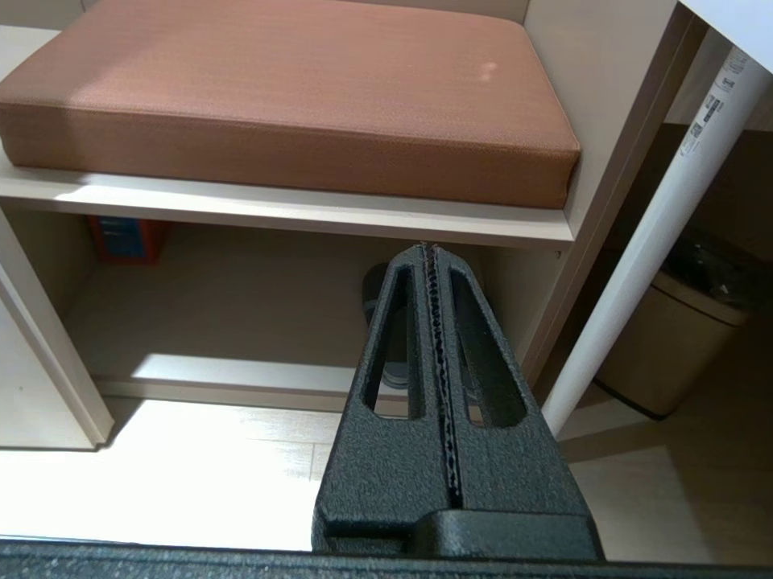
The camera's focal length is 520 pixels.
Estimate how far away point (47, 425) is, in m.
0.77
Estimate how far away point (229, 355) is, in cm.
90.6
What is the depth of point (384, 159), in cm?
61.2
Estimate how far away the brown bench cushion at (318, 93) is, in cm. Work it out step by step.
Actual size ≈ 66.7 cm
Edges: (15, 70), (563, 113)
Apparent size = √((563 - 15)² + (113 - 70)²) = 550 px
Distance from the camera = focal length × actual size / apparent size = 520 × 66.7 / 550 = 63.1 cm
